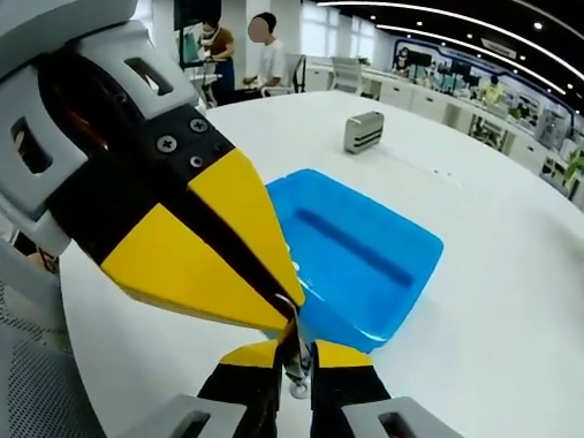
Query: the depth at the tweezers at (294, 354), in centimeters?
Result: 8.5 centimeters.
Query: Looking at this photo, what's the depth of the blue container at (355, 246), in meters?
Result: 0.243 meters.
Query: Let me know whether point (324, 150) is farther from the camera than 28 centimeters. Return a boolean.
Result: True
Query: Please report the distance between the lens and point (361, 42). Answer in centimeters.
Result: 445.5 centimeters.
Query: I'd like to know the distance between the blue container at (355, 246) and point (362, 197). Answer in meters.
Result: 0.050 meters.
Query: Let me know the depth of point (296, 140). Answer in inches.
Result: 19.1 inches.
